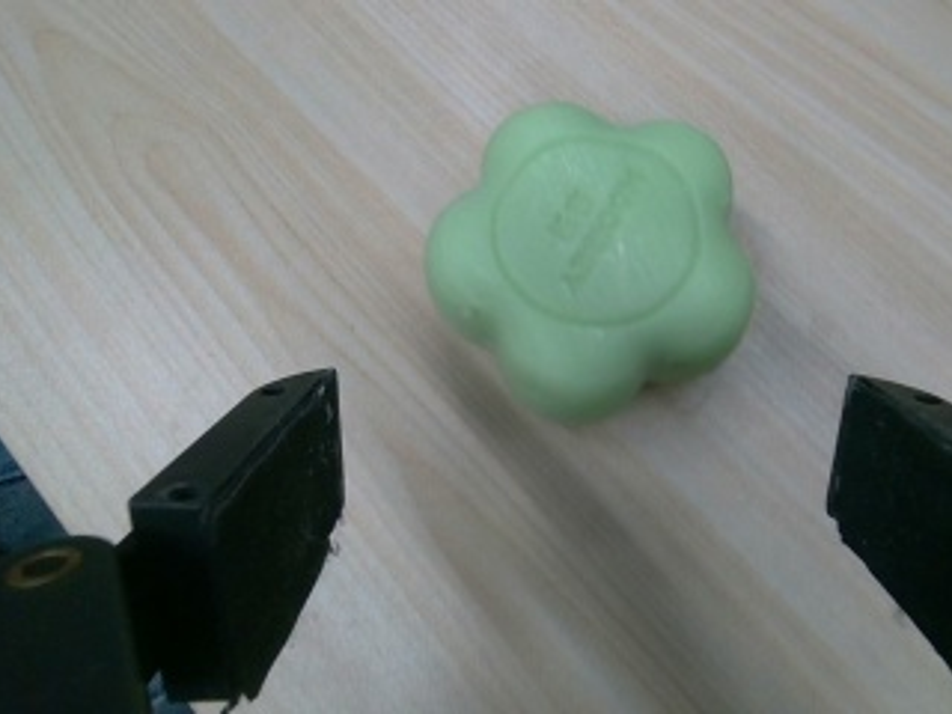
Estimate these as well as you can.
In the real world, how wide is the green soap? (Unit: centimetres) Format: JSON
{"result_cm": 6.0}
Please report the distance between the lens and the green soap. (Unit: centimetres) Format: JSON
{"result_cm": 11.6}
